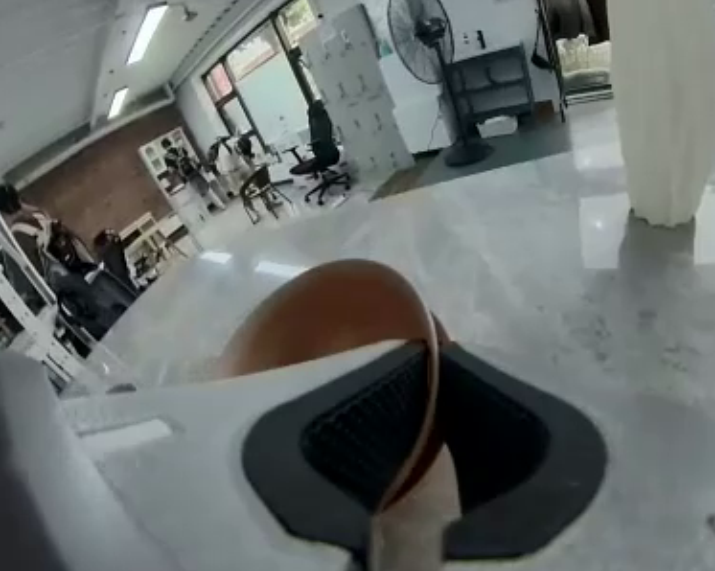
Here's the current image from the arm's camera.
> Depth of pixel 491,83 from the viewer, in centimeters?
About 194.3 cm from the camera.
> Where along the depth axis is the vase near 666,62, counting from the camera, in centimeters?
Its depth is about 6.8 cm.
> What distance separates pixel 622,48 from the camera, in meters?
The depth is 0.084 m.
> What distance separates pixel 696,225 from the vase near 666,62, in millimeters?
Straight line: 123 mm.
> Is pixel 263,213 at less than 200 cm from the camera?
No.
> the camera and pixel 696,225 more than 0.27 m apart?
No.
